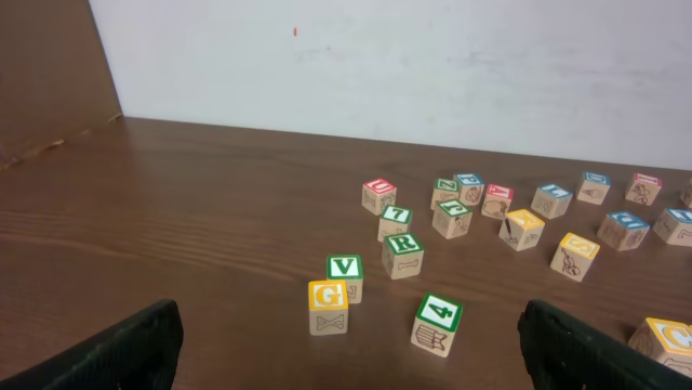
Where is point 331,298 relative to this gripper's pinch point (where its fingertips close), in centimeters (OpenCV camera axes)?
(-1.2, 4.6, 17.8)

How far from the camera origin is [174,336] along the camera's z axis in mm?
93

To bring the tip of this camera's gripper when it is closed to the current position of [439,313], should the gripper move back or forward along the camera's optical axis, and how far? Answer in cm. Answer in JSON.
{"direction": "forward", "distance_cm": 17.0}

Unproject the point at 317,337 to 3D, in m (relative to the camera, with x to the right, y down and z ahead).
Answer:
(-0.025, 0.113, 0.279)

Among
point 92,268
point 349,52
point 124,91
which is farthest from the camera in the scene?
point 124,91

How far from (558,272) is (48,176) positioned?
0.645m

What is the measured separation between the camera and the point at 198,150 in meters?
0.564

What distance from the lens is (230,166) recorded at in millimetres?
520

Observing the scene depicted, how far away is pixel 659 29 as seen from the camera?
481 millimetres

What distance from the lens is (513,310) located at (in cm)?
30.9

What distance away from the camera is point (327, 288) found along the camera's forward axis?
282mm

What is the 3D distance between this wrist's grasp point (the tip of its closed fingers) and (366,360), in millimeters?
192

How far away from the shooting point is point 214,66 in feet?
1.977

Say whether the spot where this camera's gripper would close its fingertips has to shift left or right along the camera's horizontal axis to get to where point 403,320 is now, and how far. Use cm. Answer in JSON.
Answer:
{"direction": "right", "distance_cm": 4.8}

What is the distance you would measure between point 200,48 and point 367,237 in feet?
1.471

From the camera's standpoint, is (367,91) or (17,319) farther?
(367,91)

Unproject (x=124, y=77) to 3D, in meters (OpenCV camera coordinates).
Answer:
(-0.410, -0.216, 0.639)

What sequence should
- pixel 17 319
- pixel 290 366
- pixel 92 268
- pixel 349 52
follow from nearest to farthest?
pixel 290 366 → pixel 17 319 → pixel 92 268 → pixel 349 52

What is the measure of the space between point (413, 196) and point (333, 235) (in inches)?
5.23

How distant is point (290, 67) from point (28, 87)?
385 mm

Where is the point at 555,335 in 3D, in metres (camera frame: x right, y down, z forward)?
(0.047, 0.032, 0.079)

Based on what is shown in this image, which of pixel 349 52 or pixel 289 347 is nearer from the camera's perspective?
pixel 289 347

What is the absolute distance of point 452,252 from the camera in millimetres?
372

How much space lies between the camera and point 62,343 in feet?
0.869

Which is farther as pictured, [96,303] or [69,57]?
[69,57]

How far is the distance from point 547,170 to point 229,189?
474mm

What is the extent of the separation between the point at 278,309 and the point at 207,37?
1.597 ft
